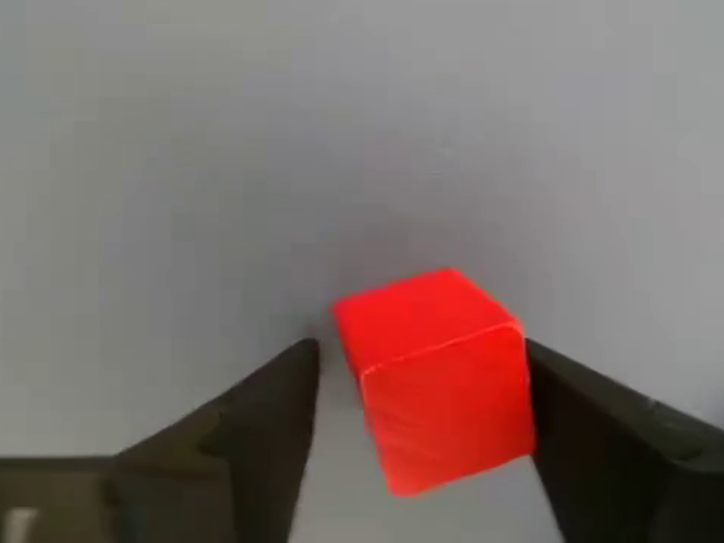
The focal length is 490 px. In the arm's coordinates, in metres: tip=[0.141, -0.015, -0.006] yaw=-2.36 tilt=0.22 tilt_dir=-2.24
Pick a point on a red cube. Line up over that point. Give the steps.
Red cube: pixel (438, 376)
Where the gripper would land: (411, 356)
Gap right in the picture ≈ -0.005 m (measured parallel to the ground, though from here the point appears right of the landing spot)
Gap up in the picture ≈ 0.012 m (measured parallel to the ground, though from here the point appears below the landing spot)
Picture right, in the arm's axes = (cos(yaw), sin(yaw)) = (cos(-2.36), sin(-2.36)) = (-0.710, -0.704)
Picture up, in the arm's axes = (-sin(yaw), cos(yaw)) = (0.704, -0.710)
Move = gap right × picture right + gap up × picture up = -0.005 × (-0.710, -0.704) + 0.012 × (0.704, -0.710) = (0.012, -0.005) m
New position = tip + move = (0.141, -0.015) + (0.012, -0.005) = (0.153, -0.020) m
Distance to move = √(0.012² + (-0.005)²) = 0.013 m
Lined up to begin with (within 0.02 m)? 0.013 < 0.02, so yes
